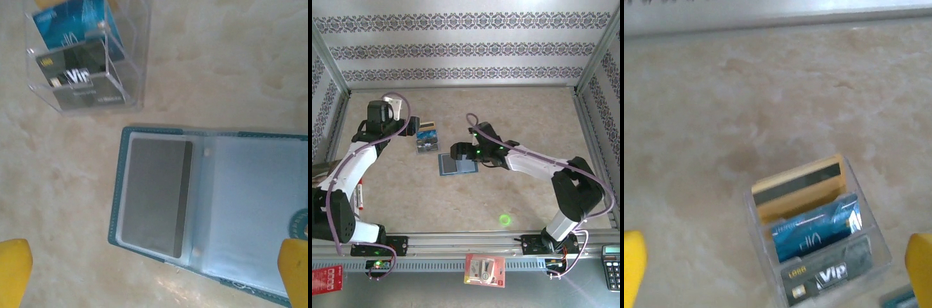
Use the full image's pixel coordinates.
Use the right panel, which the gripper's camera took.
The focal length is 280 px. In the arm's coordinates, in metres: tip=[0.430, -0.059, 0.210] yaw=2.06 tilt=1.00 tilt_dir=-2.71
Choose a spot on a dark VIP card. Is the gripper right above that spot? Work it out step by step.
Dark VIP card: at (827, 275)
Going straight down, the gripper lands at: (756, 287)
Error right in the picture ~ 0.060 m
Error up in the picture ~ 0.008 m
Picture right, in the arm's axes = (cos(yaw), sin(yaw)) = (cos(2.06), sin(2.06)) = (-0.470, 0.883)
Picture up, in the arm's axes = (-sin(yaw), cos(yaw)) = (-0.883, -0.470)
Move = error right * picture right + error up * picture up = 0.060 * (-0.470, 0.883) + 0.008 * (-0.883, -0.470) = (-0.035, 0.049) m
Target = tip + move = (0.430, -0.059) + (-0.035, 0.049) = (0.395, -0.010) m
Distance to move = sqrt((-0.035)**2 + 0.049**2) = 0.060 m
Lined up (within 0.02 m)? 0.060 >= 0.02, so no
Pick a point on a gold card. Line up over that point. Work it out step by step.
Gold card: at (799, 185)
Going straight down, the gripper lands at: (756, 287)
Error right in the picture ~ 0.034 m
Error up in the picture ~ 0.078 m
Picture right, in the arm's axes = (cos(yaw), sin(yaw)) = (cos(2.06), sin(2.06)) = (-0.470, 0.883)
Picture up, in the arm's axes = (-sin(yaw), cos(yaw)) = (-0.883, -0.470)
Move = error right * picture right + error up * picture up = 0.034 * (-0.470, 0.883) + 0.078 * (-0.883, -0.470) = (-0.085, -0.007) m
Target = tip + move = (0.430, -0.059) + (-0.085, -0.007) = (0.345, -0.066) m
Distance to move = sqrt((-0.085)**2 + (-0.007)**2) = 0.085 m
Already lined up (within 0.02 m)? 0.085 >= 0.02, so no
